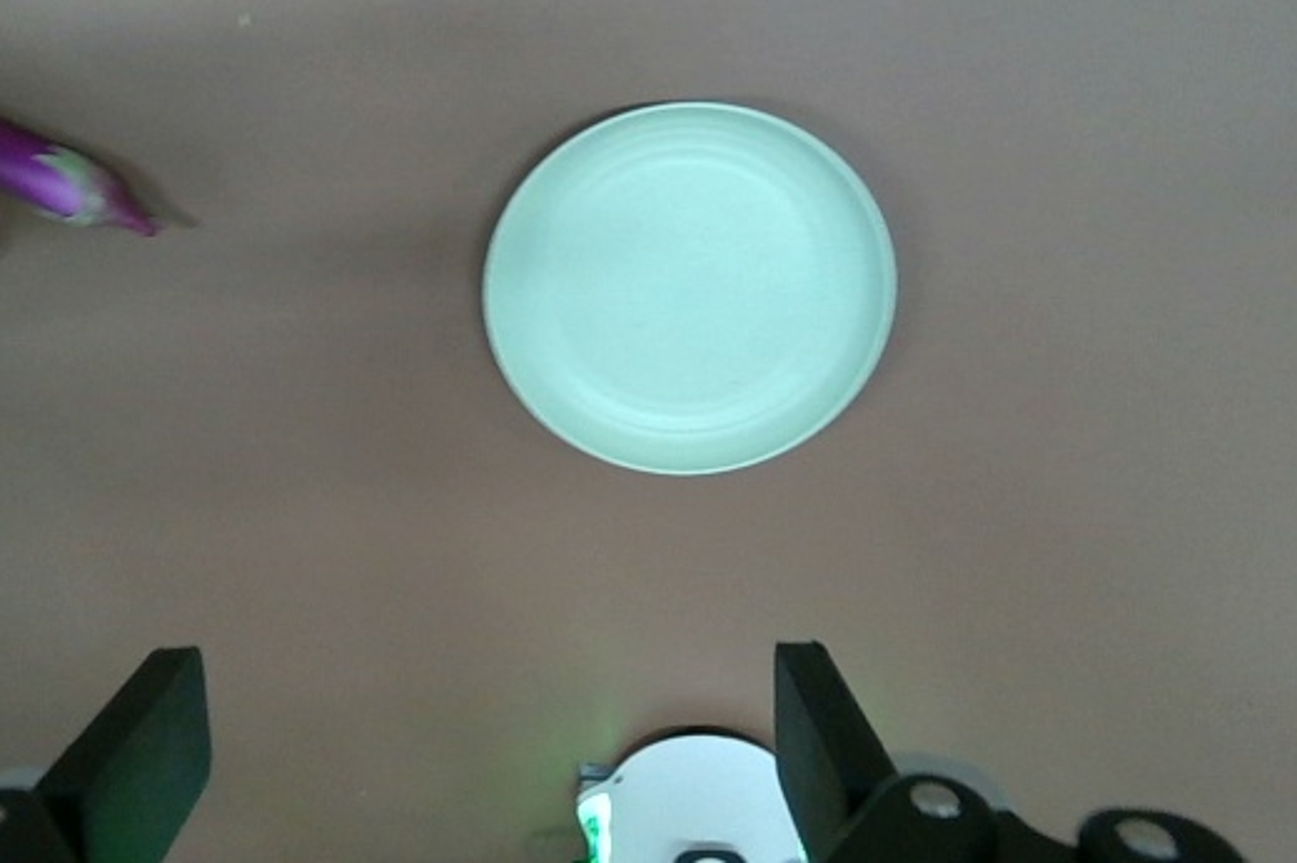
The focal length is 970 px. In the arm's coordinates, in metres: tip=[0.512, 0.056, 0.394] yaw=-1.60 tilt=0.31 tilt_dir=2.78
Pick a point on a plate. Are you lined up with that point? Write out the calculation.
Plate: at (689, 280)
Where the gripper would land: (600, 138)
Error right in the image ≈ 0.050 m
Error up in the image ≈ -0.084 m
Image right, in the arm's axes = (cos(yaw), sin(yaw)) = (cos(-1.60), sin(-1.60)) = (-0.029, -1.000)
Image up, in the arm's axes = (-sin(yaw), cos(yaw)) = (1.000, -0.029)
Move = error right × image right + error up × image up = 0.050 × (-0.029, -1.000) + (-0.084) × (1.000, -0.029) = (-0.085, -0.048) m
Target = tip + move = (0.512, 0.056) + (-0.085, -0.048) = (0.427, 0.008) m
Distance to move = √((-0.085)² + (-0.048)²) = 0.098 m
Lined up (within 0.02 m)? 0.098 ≥ 0.02, so no
